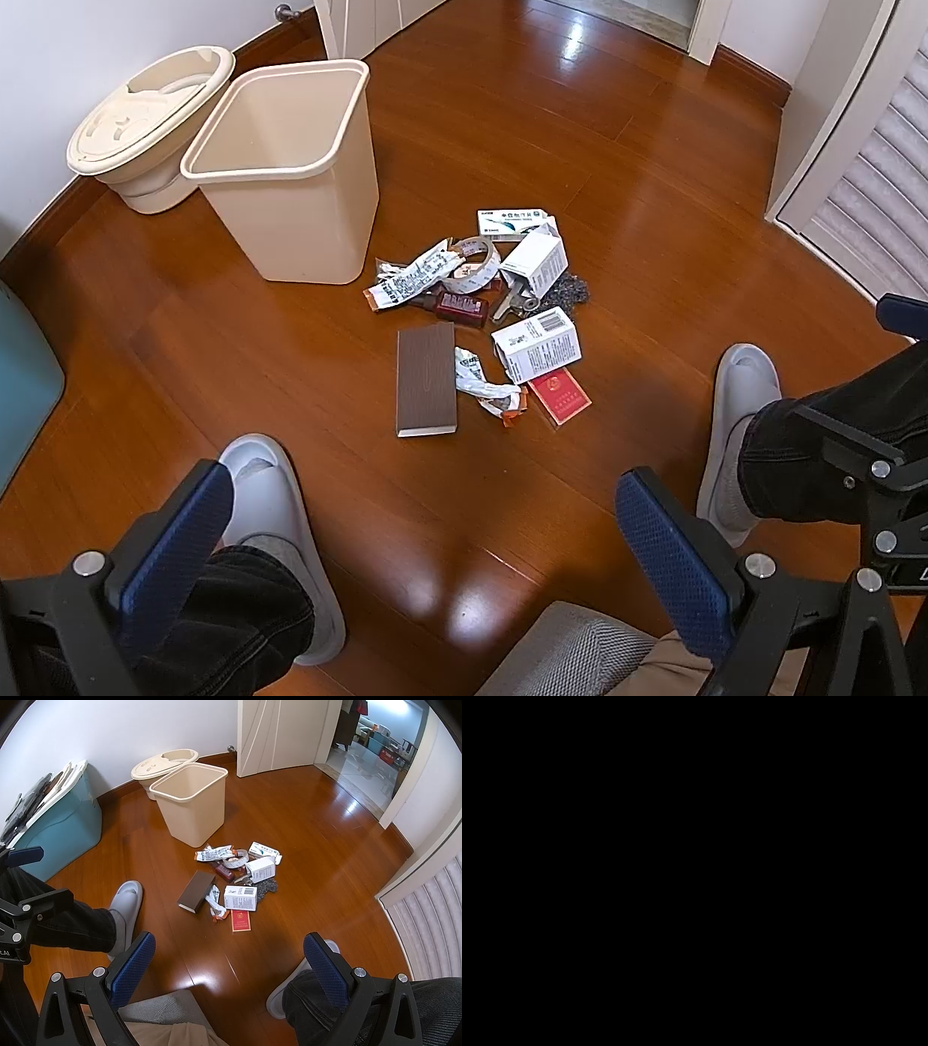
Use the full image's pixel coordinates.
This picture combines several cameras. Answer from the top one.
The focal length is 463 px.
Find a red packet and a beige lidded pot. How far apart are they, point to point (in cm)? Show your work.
Red packet: at (559, 398), depth ≈ 56.5 cm
Beige lidded pot: at (151, 131), depth ≈ 63.0 cm
Gap across the image ≈ 75.8 cm
Depth gap = 63.0 − 56.5 = 6.5 cm
Straight-line distance = √(gap across the image² + depth gap²) = √(75.8² + 6.5²) = 76.1 cm
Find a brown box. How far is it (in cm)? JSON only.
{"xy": [427, 380], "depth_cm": 57.1}
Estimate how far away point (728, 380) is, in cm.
53.8
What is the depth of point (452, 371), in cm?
56.9
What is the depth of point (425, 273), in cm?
63.1
